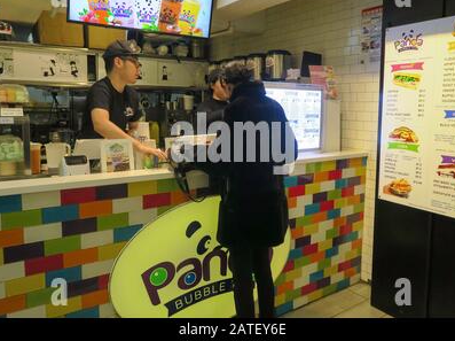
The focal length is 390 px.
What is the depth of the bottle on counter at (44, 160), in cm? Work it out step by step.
Edge pixels: (42, 144), (44, 173)
Physical size ≈ 19.1 cm
Size in the image = √((44 - 42)² + (173 - 144)²) = 29 px
Depth = focal length × physical size / size in the image = 390 × 19.1 / 29 = 256.9 cm
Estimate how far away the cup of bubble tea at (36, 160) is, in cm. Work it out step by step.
Edge pixels: (35, 142), (35, 174)
Physical size ≈ 20.4 cm
Size in the image = 174 - 142 = 32 px
Depth = focal length × physical size / size in the image = 390 × 20.4 / 32 = 248.6 cm
